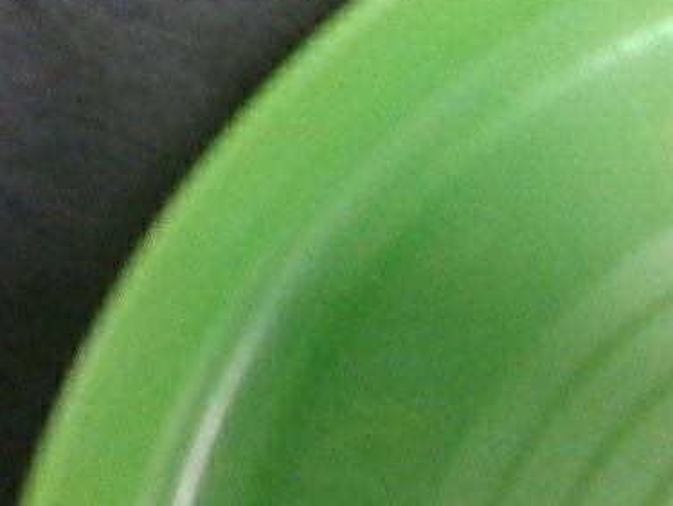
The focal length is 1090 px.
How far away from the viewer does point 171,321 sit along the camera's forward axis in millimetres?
103

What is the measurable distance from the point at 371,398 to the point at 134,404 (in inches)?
1.02

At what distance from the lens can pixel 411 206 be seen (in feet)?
0.373

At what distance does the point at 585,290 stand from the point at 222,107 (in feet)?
0.143

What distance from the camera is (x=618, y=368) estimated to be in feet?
0.376

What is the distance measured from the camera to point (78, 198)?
0.120 metres

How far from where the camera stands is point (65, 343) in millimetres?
120

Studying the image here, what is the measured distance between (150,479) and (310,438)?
1.7 centimetres

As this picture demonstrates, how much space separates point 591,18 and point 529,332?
0.033 m

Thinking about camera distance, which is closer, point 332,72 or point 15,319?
point 332,72

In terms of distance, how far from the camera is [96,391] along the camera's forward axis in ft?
0.328

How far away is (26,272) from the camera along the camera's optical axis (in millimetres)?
120

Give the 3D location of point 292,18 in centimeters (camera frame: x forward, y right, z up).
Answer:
(11.8, -0.5, 2.5)

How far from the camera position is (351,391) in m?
0.116

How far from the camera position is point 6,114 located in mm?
121

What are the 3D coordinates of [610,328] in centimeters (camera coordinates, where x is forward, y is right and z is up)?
(11.5, 2.9, -0.8)

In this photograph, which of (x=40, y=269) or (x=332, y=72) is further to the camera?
(x=40, y=269)

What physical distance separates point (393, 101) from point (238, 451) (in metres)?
0.040

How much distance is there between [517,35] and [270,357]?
0.041 meters

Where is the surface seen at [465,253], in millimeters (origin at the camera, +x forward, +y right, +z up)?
(115, 14, 0)
